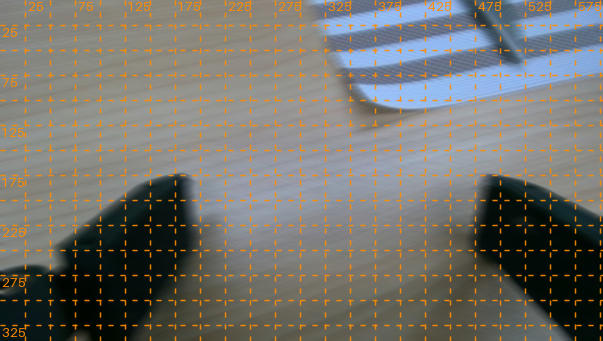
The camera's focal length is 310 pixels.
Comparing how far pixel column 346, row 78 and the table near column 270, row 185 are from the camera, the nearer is the table near column 270, row 185.
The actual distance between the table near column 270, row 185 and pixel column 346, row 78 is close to 2.2 inches.
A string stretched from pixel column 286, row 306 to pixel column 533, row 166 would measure 3.9 inches.
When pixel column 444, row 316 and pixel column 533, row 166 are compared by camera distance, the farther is pixel column 533, row 166.
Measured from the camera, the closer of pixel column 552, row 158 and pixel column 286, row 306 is pixel column 286, row 306.
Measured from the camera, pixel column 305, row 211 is 4.1 inches away.
